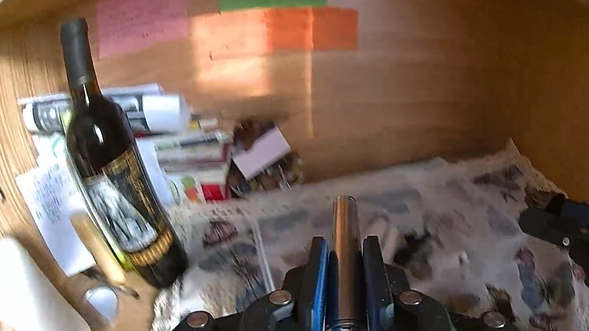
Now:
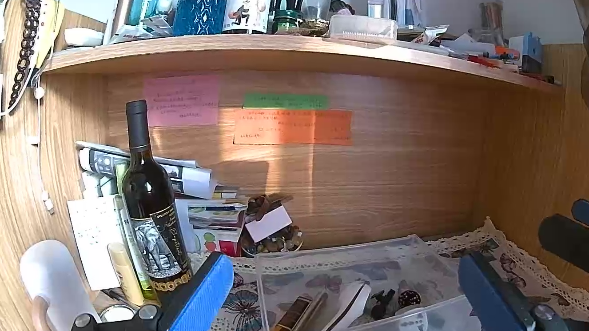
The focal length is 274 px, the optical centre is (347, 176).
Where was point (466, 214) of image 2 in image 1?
[484, 134]
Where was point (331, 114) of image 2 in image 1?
[332, 13]
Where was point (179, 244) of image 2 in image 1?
[148, 200]
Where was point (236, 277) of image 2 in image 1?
[227, 228]
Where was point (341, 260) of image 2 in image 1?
[352, 191]
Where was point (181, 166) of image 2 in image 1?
[140, 95]
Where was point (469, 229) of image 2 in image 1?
[491, 151]
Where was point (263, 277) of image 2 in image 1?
[260, 222]
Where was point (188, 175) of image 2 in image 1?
[151, 105]
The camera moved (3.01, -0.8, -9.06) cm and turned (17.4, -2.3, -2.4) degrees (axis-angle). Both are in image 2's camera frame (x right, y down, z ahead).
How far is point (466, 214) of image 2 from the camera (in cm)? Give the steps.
In image 1: (484, 134)
Lens distortion: too large to triangulate
Estimated depth: about 61.6 cm
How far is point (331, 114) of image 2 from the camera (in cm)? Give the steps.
In image 1: (332, 13)
Lens distortion: too large to triangulate
Estimated depth: about 47.1 cm
